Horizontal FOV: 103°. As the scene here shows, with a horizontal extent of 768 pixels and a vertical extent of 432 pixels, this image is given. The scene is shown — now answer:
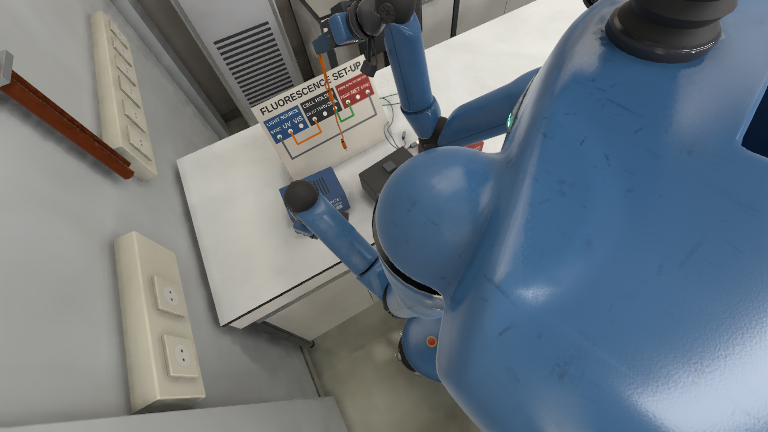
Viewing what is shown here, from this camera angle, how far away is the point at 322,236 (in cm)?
67.2

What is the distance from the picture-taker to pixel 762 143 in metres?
0.339

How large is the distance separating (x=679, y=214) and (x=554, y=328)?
0.345 ft

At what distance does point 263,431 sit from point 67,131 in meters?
0.841

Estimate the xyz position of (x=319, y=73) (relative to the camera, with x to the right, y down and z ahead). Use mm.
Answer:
(-510, -1127, 2455)

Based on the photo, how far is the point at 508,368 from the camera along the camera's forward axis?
0.159 m

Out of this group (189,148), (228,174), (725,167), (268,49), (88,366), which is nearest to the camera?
(725,167)

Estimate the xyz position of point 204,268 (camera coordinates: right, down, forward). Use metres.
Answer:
(-0.614, 0.180, 1.062)

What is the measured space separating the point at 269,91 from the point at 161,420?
2.203 m

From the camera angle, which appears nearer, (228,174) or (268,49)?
(228,174)

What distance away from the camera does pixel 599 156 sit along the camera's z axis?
205 millimetres

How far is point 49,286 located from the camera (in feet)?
1.650

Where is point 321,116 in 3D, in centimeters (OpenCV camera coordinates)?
(-21.8, -34.7, 108.1)

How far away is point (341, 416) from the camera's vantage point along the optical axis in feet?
5.072

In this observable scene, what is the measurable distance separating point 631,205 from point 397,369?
166.0 centimetres

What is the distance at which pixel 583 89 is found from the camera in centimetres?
23.7

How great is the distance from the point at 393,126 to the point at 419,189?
1076 mm

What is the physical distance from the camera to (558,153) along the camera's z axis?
0.208m

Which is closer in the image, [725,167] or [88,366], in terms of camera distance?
[725,167]

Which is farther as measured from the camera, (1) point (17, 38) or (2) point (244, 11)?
(2) point (244, 11)

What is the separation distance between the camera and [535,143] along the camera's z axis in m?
0.215

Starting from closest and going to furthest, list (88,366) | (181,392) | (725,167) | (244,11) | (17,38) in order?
(725,167)
(88,366)
(181,392)
(17,38)
(244,11)

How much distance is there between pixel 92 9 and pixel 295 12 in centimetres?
121.9
